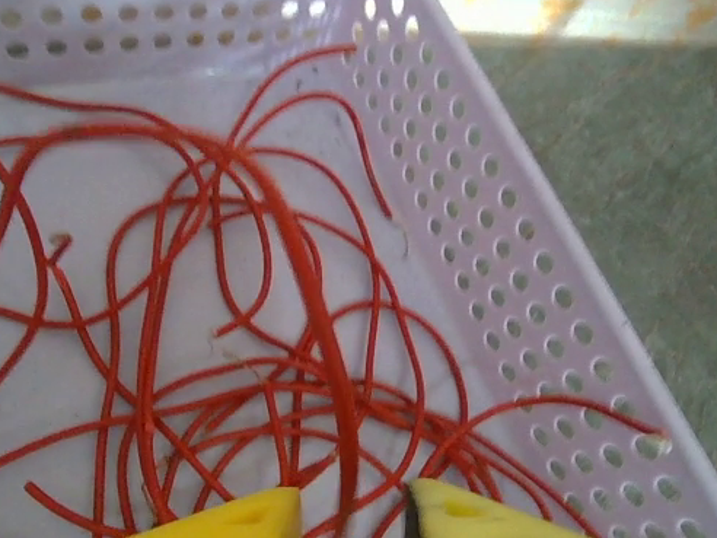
Say how much deeper the surface at (522, 69) sits than the surface at (198, 150). Measure in centimeters. Leave out the unit.
Answer: 12.6
Is the surface at (698, 502) farther from the camera than the surface at (179, 124), or is it the other way around?
Answer: surface at (179, 124)
Which one is less deep in the scene, the surface at (481, 261) or the surface at (350, 96)?
Answer: surface at (481, 261)
How far do you reckon the surface at (179, 124) is from the surface at (481, 261) (centimeters)? Leave out the unit.
Answer: 14.8
From the camera, how far is the surface at (225, 19) (centimeters)? Leave out the unit.
Answer: 26.5
